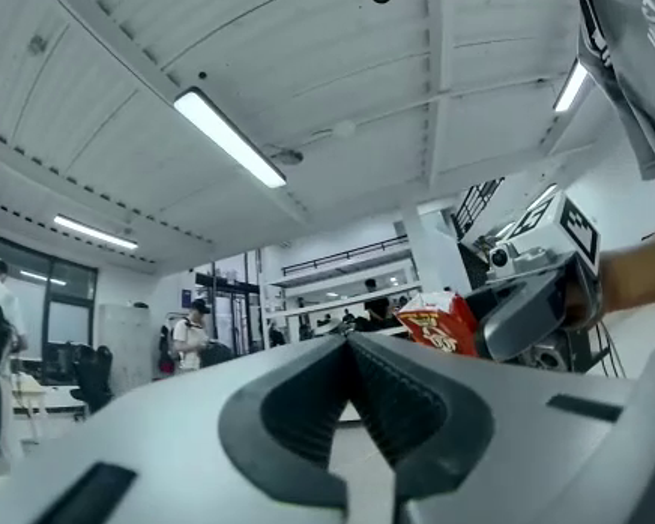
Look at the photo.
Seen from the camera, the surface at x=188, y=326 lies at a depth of 263 cm.
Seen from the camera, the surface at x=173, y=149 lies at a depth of 180 cm.
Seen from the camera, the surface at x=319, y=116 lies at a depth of 176 cm.
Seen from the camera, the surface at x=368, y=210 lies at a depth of 338 cm.
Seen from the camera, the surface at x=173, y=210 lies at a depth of 284 cm.
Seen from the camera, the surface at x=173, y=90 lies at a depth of 118 cm.
